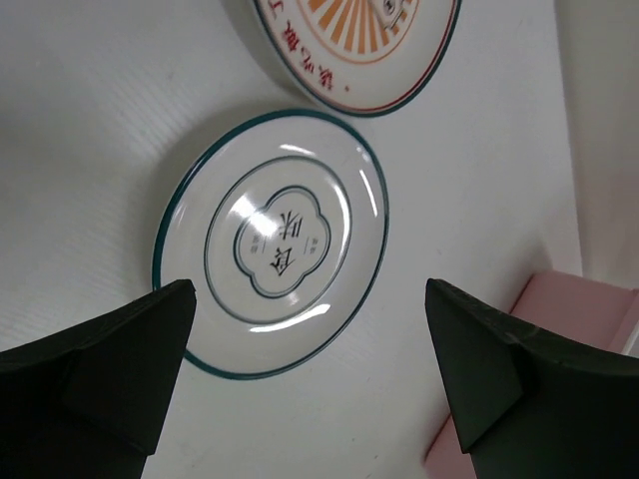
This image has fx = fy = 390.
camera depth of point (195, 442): 27.0 cm
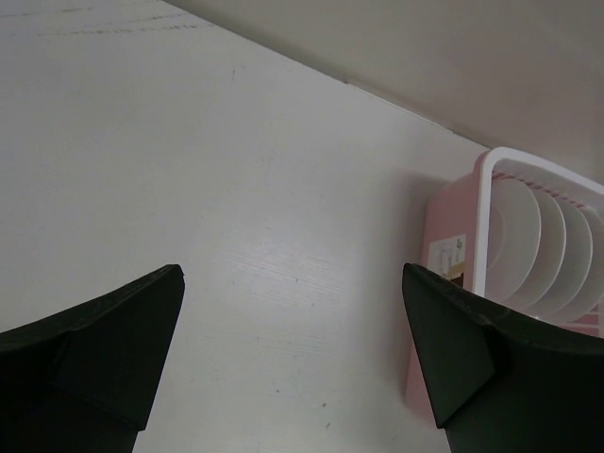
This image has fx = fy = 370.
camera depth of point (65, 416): 7.8 cm
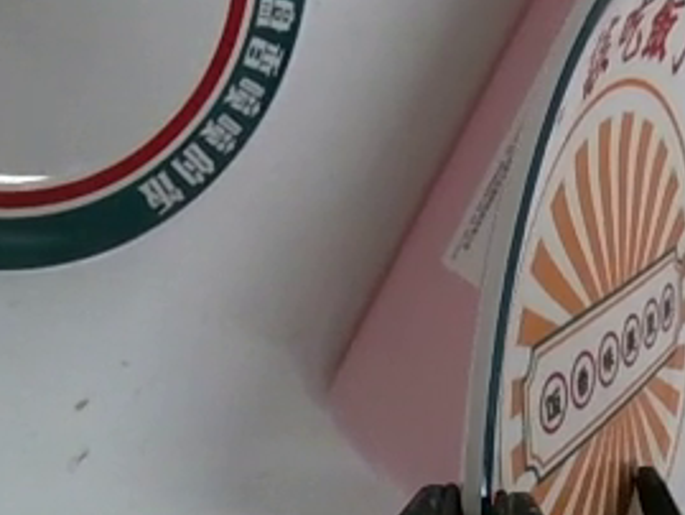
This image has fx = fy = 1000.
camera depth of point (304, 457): 52.0 cm
